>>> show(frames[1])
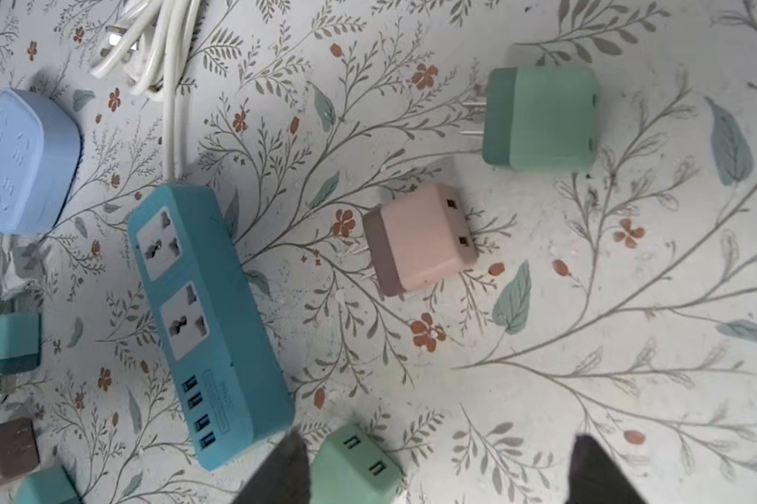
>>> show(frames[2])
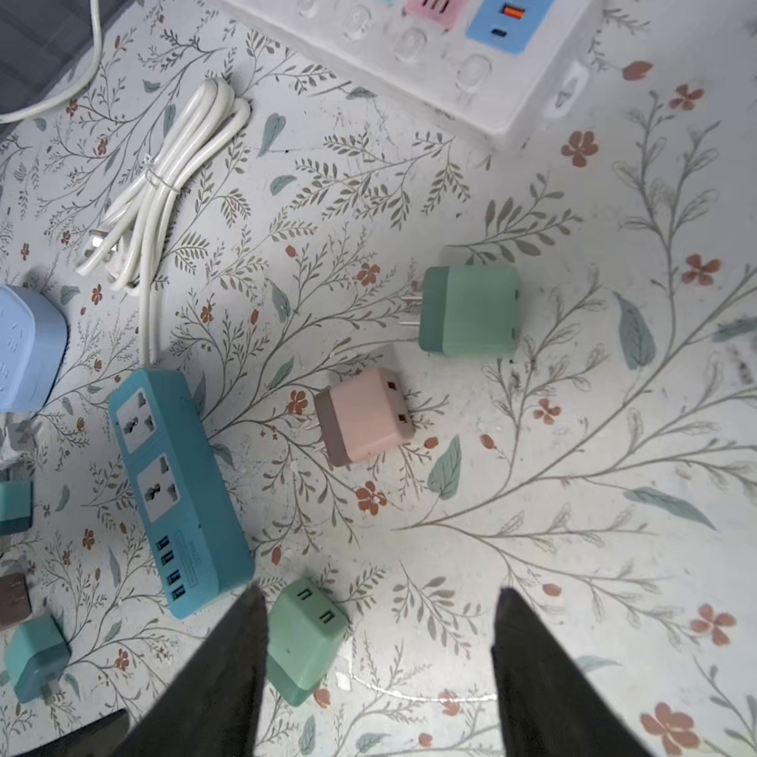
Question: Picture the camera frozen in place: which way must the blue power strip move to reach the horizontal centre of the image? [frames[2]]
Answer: right

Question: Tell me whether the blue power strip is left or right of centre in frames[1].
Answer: left

